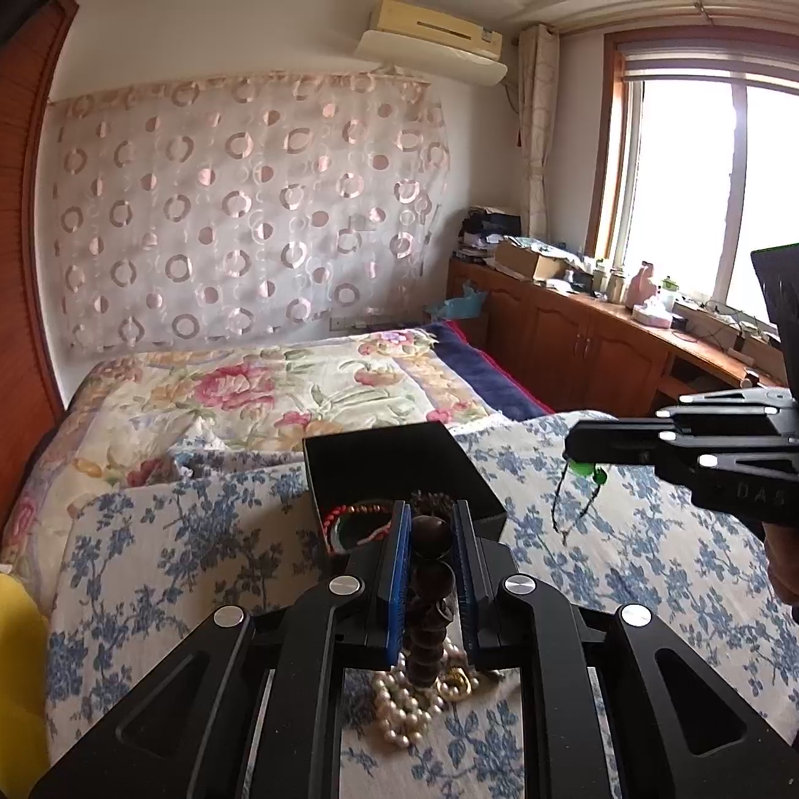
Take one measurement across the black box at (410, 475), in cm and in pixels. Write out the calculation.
Physical size ≈ 15.2 cm
Opposite edges: (306, 465), (487, 483)
Size in the image = √((487 − 306)² + (483 − 465)²) = 182 px
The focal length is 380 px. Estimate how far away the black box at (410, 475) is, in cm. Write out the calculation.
Depth = focal length × physical size / size in the image = 380 × 15.2 / 182 = 31.7 cm
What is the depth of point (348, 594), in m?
0.075
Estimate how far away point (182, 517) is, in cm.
27.7
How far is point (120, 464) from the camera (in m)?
0.650
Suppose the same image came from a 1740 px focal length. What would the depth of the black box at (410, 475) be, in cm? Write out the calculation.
Depth = focal length × physical size / size in the image = 1740 × 15.2 / 182 = 145.3 cm
